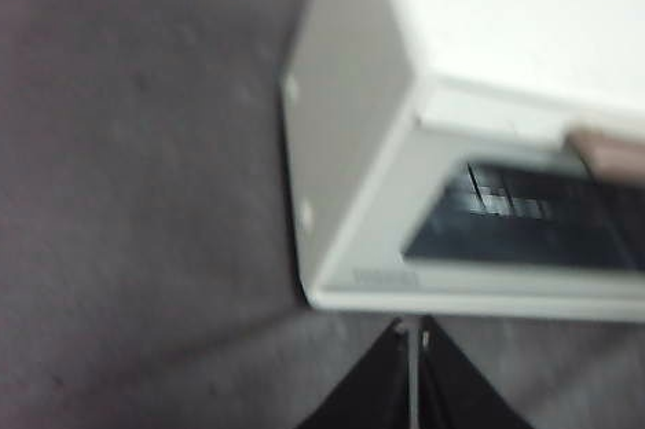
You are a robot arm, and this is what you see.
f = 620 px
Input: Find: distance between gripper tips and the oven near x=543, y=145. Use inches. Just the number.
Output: 7.1
